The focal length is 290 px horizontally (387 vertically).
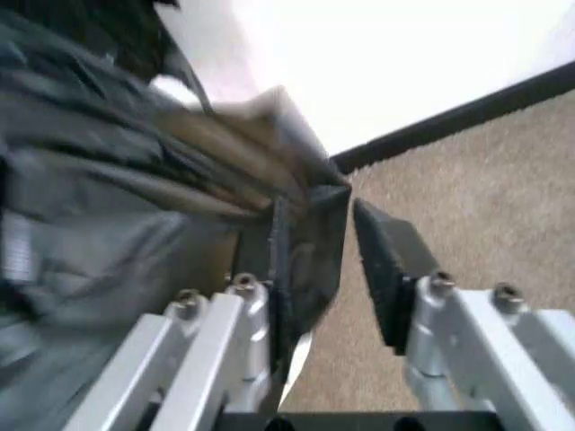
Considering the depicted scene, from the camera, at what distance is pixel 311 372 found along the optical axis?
51.1 centimetres

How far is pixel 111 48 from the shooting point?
0.37 m

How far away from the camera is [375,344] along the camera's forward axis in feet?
1.62

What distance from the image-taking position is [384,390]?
0.47 metres

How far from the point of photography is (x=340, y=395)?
19.13 inches

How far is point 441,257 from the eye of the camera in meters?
0.51

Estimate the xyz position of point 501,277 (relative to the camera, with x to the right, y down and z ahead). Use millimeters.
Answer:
(353, 72, 469)

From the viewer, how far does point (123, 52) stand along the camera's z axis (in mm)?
378

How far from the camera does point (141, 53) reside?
38.6 centimetres

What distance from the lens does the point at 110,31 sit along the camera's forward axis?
358 mm
